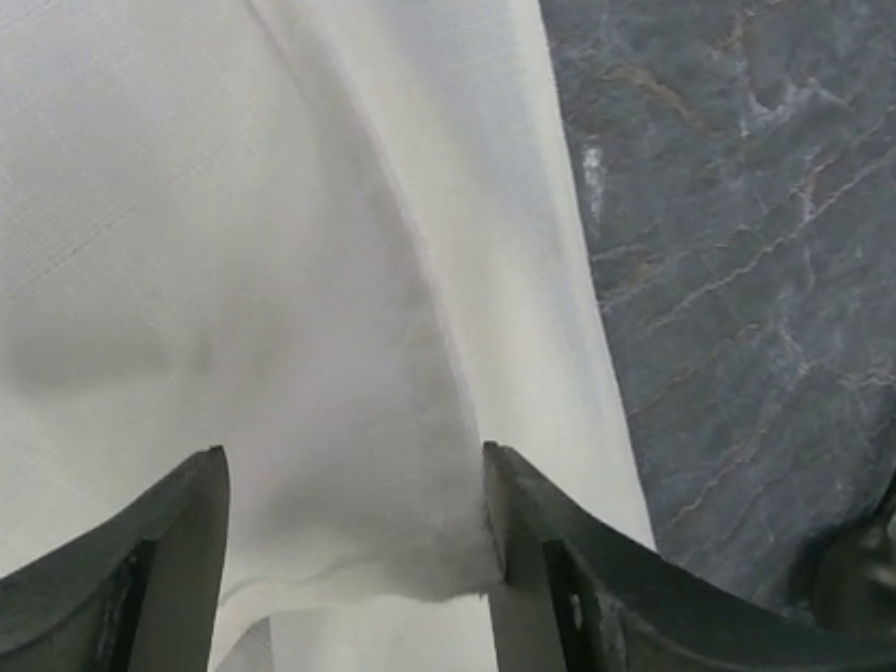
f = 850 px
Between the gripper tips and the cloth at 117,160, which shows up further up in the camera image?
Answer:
the cloth at 117,160
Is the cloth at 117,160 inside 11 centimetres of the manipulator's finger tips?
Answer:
yes
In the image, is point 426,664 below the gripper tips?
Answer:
yes
